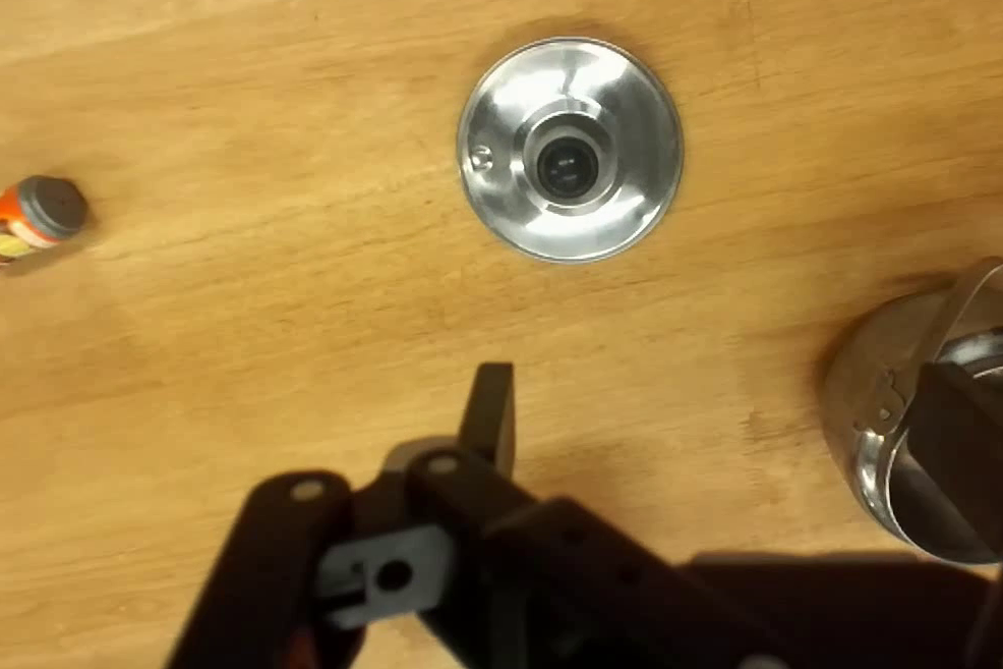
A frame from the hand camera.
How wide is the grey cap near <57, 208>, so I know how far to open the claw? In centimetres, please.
2.5 cm, roughly.
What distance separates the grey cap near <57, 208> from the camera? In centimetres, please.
The camera is 31.1 cm from the grey cap near <57, 208>.
